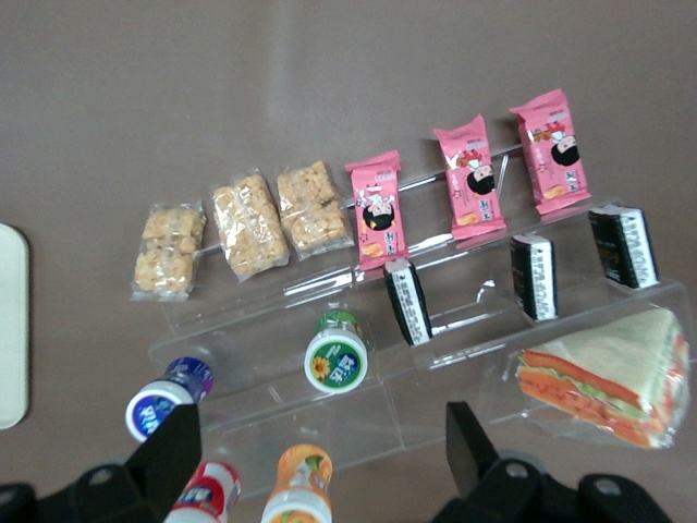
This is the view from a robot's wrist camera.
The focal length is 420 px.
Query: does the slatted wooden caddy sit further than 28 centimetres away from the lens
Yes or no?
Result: I can't spot any slatted wooden caddy.
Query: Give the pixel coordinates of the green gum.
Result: column 337, row 353
